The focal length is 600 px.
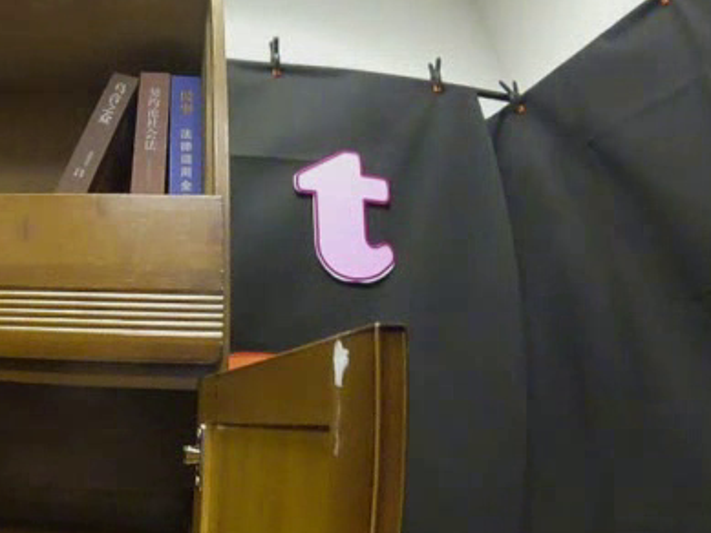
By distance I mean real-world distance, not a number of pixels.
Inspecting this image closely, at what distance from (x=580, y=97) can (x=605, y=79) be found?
0.09 metres

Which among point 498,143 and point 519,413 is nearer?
point 519,413

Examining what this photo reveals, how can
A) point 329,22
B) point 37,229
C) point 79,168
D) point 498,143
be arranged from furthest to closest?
point 329,22 > point 498,143 > point 79,168 > point 37,229

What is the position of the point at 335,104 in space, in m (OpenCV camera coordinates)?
(-0.026, -0.412, 1.292)

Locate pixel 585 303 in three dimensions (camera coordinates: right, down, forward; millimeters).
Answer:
(470, 72, 1114)

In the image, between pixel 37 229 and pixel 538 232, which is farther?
pixel 538 232

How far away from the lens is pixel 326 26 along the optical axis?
7.206 feet

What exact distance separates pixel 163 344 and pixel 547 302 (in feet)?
3.14

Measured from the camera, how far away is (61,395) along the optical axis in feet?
2.49

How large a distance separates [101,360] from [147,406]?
42.6 cm

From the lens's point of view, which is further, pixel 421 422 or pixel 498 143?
pixel 498 143

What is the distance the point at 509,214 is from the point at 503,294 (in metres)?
0.24

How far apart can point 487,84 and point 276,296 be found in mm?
924

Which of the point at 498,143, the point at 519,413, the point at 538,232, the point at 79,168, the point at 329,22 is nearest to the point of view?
the point at 79,168

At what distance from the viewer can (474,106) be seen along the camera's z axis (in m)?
1.44

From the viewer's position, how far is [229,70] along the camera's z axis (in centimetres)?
124.5

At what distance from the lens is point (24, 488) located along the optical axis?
2.272ft

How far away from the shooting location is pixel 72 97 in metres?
0.93

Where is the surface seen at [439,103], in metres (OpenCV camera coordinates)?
(0.231, -0.450, 1.404)

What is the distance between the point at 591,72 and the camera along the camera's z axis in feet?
3.92

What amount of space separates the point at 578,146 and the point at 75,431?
1.17 meters

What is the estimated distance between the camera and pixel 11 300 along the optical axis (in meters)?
0.40

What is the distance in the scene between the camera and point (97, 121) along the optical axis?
72.6 centimetres
